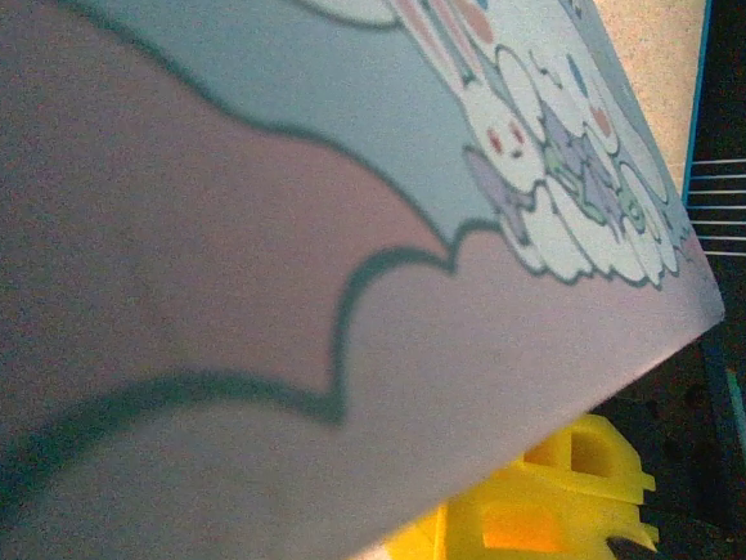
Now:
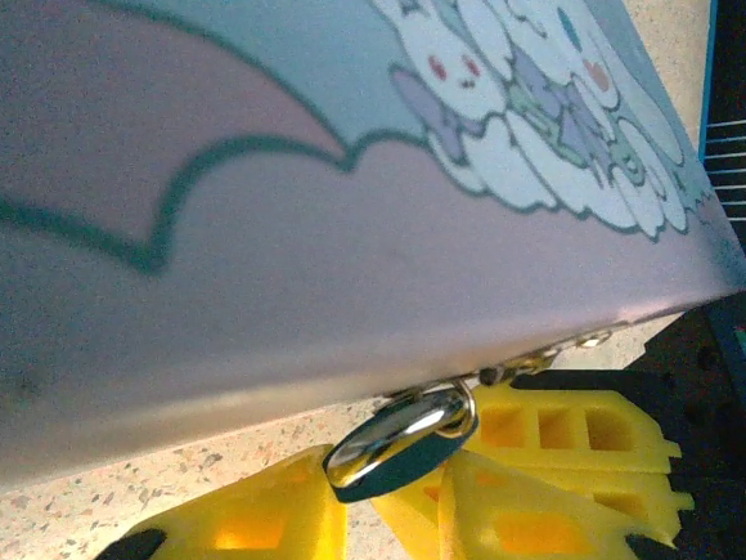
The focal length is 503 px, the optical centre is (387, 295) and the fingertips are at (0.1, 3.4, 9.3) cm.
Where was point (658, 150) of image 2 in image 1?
[650, 190]
